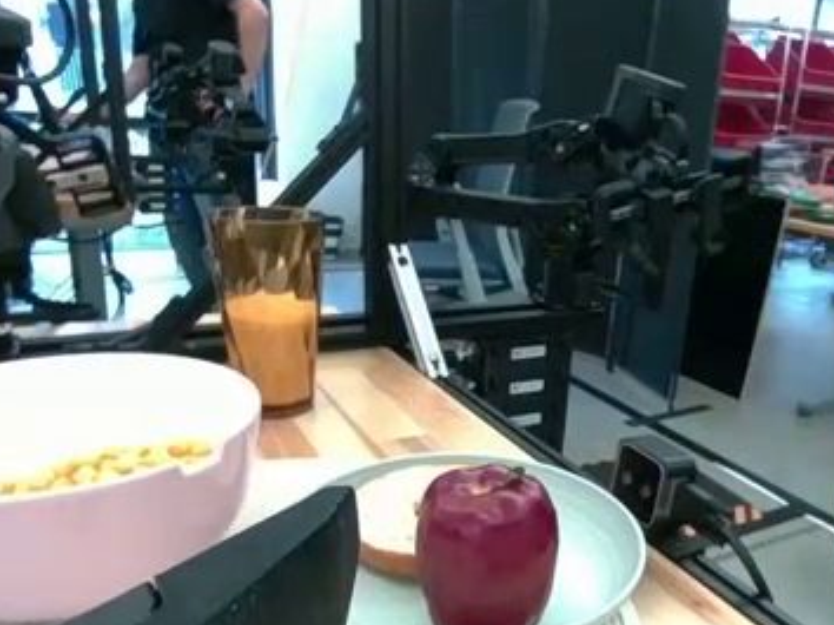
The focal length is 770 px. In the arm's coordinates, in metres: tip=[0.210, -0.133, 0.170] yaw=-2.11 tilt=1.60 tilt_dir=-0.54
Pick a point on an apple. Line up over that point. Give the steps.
Apple: at (488, 550)
Going straight down, the gripper lands: below the picture
Gap right in the picture ≈ -0.020 m
Gap up in the picture ≈ 0.189 m
Picture right, in the arm's axes = (cos(yaw), sin(yaw)) = (cos(-2.11), sin(-2.11)) = (-0.513, -0.858)
Picture up, in the arm's axes = (-sin(yaw), cos(yaw)) = (0.858, -0.513)
Move = gap right × picture right + gap up × picture up = -0.020 × (-0.513, -0.858) + 0.189 × (0.858, -0.513) = (0.172, -0.080) m
New position = tip + move = (0.210, -0.133) + (0.172, -0.080) = (0.382, -0.213) m
Distance to move = √(0.172² + (-0.080)²) = 0.190 m
Lined up to begin with (within 0.02 m)? 0.190 ≥ 0.02, so no
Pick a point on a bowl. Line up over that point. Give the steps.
Bowl: at (8, 475)
Going straight down, the gripper lands: below the picture
Gap right in the picture ≈ -0.289 m
Gap up in the picture ≈ 0.283 m
Picture right, in the arm's axes = (cos(yaw), sin(yaw)) = (cos(-2.11), sin(-2.11)) = (-0.513, -0.858)
Picture up, in the arm's axes = (-sin(yaw), cos(yaw)) = (0.858, -0.513)
Move = gap right × picture right + gap up × picture up = -0.289 × (-0.513, -0.858) + 0.283 × (0.858, -0.513) = (0.391, 0.103) m
New position = tip + move = (0.210, -0.133) + (0.391, 0.103) = (0.601, -0.030) m
Distance to move = √(0.391² + 0.103²) = 0.404 m
Lined up to begin with (within 0.02 m)? 0.404 ≥ 0.02, so no
